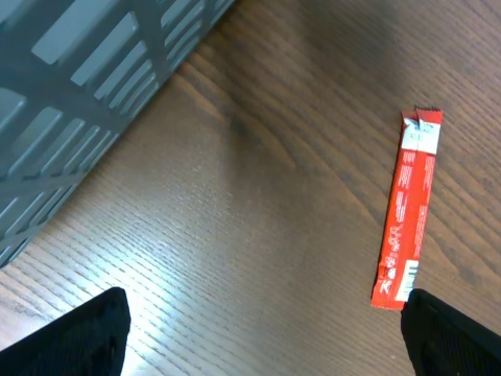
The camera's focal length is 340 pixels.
Question: need width of the thin red packet at column 422, row 120
Answer in a sentence.
Answer: The breadth of the thin red packet at column 422, row 120 is about 2.9 centimetres.

Question: Estimate how far the thin red packet at column 422, row 120 lies from the white barcode strip at column 412, row 264 in the physical scene. Answer in a sentence.
Answer: The distance separating the white barcode strip at column 412, row 264 and the thin red packet at column 422, row 120 is roughly 11.2 centimetres.

Question: Report the longest visible dimension of the thin red packet at column 422, row 120. Answer in a sentence.
Answer: The object referred to as the thin red packet at column 422, row 120 is roughly 15.7 centimetres long.

